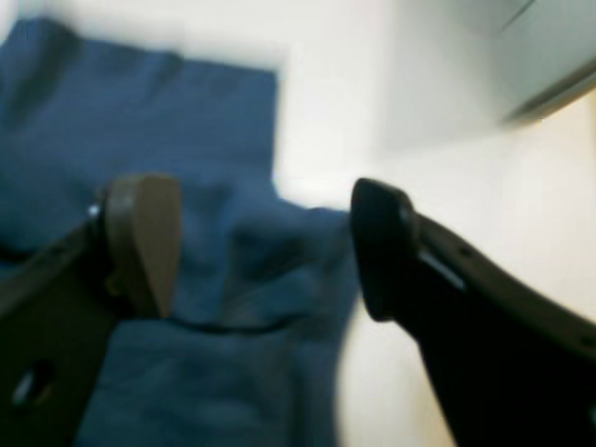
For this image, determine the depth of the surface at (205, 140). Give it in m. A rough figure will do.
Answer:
0.21 meters.
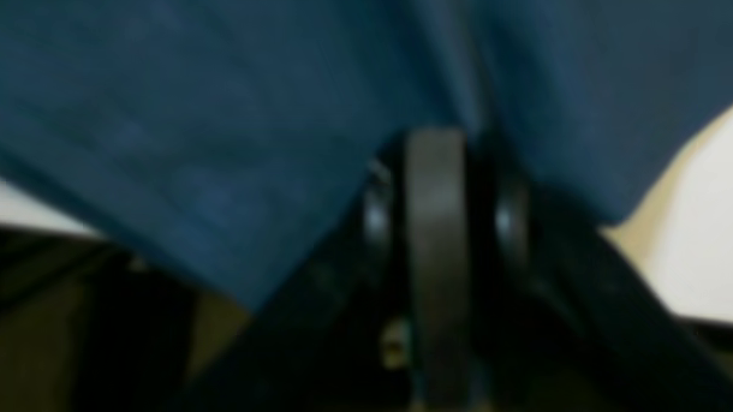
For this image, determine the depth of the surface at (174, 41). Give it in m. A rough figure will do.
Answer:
0.11 meters.
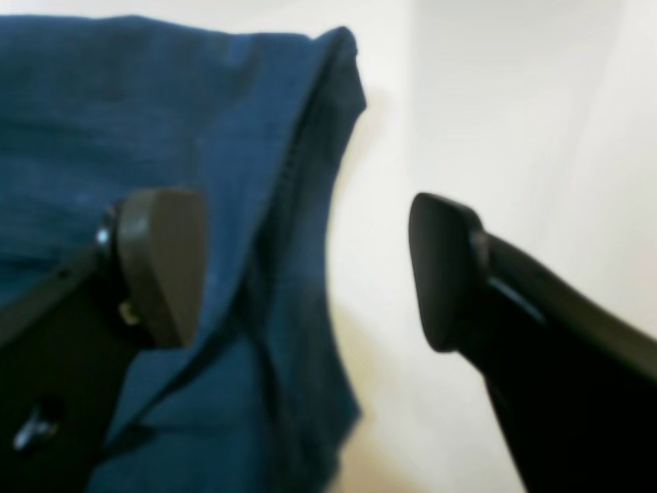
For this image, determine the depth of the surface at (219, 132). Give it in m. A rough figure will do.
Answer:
0.15 meters.
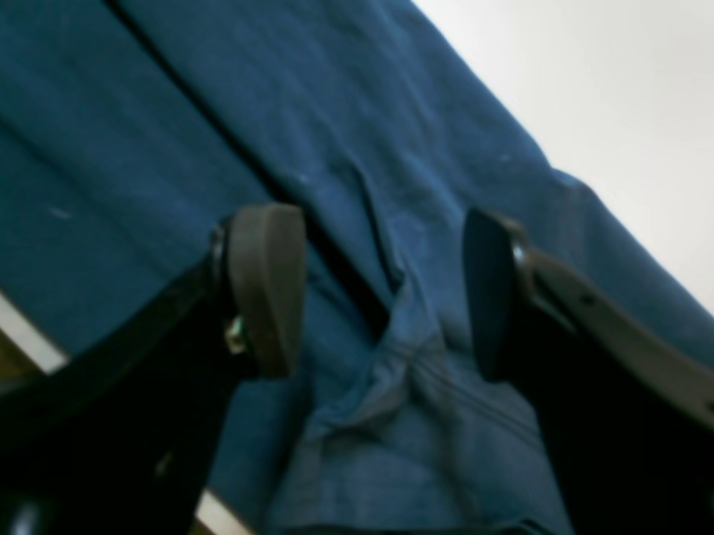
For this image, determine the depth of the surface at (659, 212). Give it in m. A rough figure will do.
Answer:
0.18 meters.
